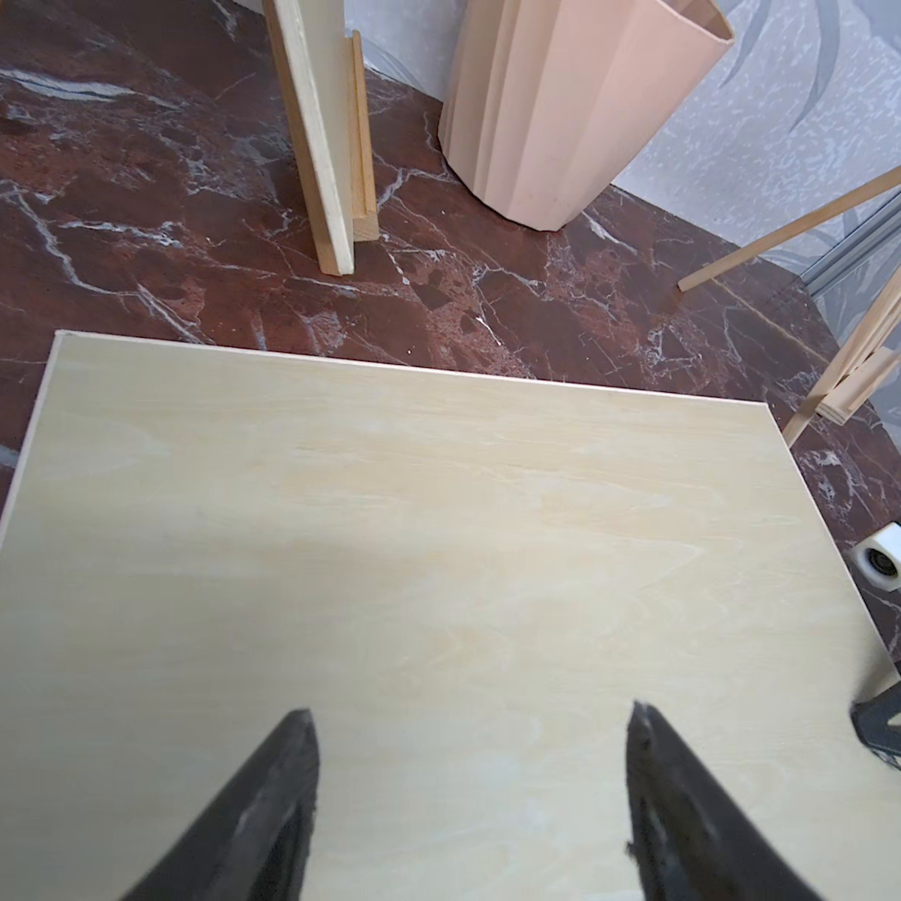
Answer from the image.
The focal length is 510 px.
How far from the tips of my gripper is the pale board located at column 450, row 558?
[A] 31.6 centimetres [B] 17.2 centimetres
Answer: B
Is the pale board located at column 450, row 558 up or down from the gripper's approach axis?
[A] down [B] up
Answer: A
